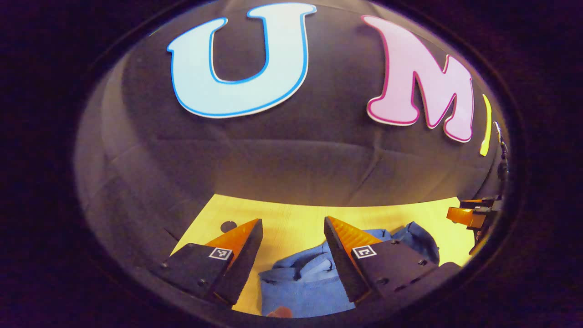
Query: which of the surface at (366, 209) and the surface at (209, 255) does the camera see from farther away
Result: the surface at (366, 209)
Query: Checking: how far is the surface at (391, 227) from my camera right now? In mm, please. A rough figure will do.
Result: 349 mm
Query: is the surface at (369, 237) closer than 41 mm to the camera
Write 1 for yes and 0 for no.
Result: 0
